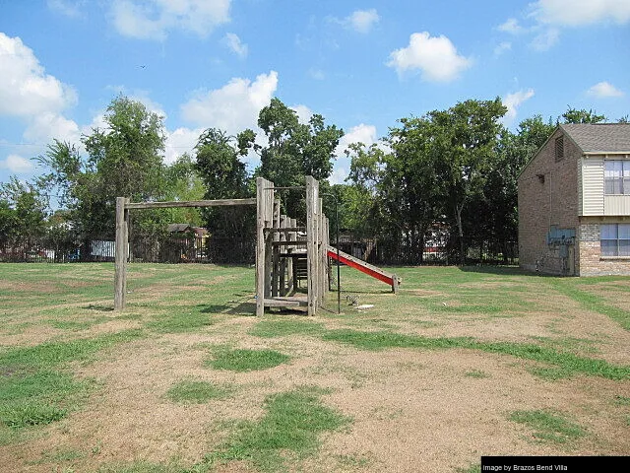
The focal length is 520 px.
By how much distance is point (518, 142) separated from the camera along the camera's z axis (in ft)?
118

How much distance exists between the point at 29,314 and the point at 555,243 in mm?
23443

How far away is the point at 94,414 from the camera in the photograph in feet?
16.9

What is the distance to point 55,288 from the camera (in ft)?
61.0

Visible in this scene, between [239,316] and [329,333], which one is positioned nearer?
[329,333]

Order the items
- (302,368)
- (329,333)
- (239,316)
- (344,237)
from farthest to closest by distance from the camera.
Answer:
1. (344,237)
2. (239,316)
3. (329,333)
4. (302,368)

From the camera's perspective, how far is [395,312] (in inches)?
473

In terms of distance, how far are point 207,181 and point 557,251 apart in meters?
22.5

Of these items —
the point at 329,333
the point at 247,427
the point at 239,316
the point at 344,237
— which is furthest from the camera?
the point at 344,237

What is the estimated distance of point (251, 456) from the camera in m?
4.10

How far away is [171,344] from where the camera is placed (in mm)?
8391

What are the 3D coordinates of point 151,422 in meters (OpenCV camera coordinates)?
(-1.53, 1.73, 4.89)

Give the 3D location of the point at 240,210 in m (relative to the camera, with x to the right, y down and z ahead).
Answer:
(-5.43, -1.90, 38.31)

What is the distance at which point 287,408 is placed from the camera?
515 centimetres

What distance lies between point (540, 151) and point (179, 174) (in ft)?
140

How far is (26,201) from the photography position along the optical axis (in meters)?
40.6

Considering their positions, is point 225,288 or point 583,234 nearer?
point 225,288

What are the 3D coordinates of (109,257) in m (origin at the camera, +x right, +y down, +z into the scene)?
(-15.89, 1.64, 40.62)

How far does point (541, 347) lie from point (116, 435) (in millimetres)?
6201

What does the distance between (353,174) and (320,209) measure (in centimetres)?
2367

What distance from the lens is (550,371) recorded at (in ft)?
21.5

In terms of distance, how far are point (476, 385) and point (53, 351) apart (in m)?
6.06

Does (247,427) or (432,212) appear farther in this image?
(432,212)
